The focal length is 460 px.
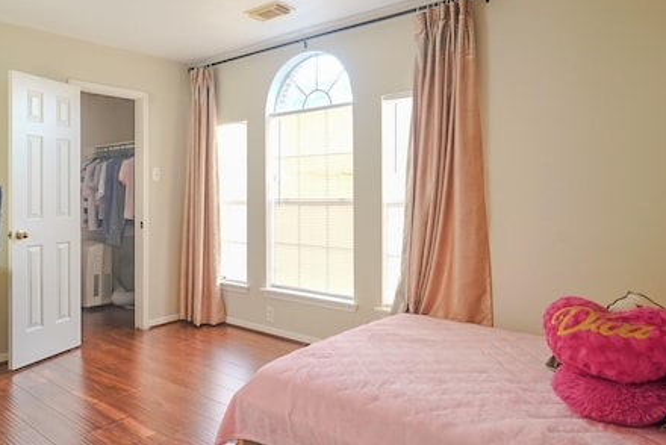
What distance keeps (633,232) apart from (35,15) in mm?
4064

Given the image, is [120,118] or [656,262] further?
[120,118]

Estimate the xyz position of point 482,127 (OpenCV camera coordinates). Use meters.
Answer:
(0.93, -0.61, 2.97)

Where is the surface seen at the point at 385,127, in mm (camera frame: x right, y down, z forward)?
(373, -704, 3382)

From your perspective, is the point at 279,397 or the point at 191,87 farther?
the point at 191,87

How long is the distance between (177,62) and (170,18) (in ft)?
3.95

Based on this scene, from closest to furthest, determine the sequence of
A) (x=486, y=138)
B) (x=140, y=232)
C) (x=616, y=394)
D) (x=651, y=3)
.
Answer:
(x=616, y=394) → (x=651, y=3) → (x=486, y=138) → (x=140, y=232)

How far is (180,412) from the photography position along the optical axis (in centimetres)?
266

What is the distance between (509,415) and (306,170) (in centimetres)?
253

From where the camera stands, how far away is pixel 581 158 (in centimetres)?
270

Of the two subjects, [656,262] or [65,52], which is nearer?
[656,262]

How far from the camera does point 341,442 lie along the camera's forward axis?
1879mm

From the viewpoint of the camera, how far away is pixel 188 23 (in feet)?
10.9

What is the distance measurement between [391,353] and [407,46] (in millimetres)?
2064

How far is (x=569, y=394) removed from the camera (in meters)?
1.87

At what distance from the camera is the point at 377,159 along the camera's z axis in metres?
3.39

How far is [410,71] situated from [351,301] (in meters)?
1.75

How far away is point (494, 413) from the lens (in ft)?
5.91

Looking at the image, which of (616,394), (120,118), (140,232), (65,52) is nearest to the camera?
(616,394)

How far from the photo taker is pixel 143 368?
3.27 meters

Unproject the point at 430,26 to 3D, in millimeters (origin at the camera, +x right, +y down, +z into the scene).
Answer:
(632, -1292, 2997)

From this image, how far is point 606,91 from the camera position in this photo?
2602 mm

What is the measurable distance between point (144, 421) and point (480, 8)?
318 centimetres
